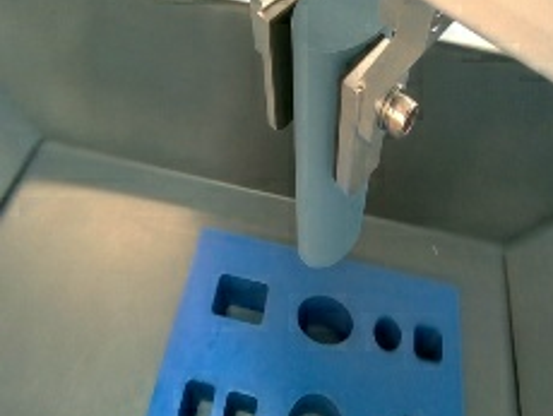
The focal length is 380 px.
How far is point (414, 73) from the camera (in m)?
0.329
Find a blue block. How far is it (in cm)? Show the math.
Pixel: (263, 342)
Opposite edges: (159, 377), (460, 377)
Apparent span = 460 - 159 = 301 px
Real span ≈ 23.3 cm
Distance = focal length × real span / apparent span = 380 × 23.3 / 301 = 29.4 cm
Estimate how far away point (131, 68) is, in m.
0.366
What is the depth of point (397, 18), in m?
0.100
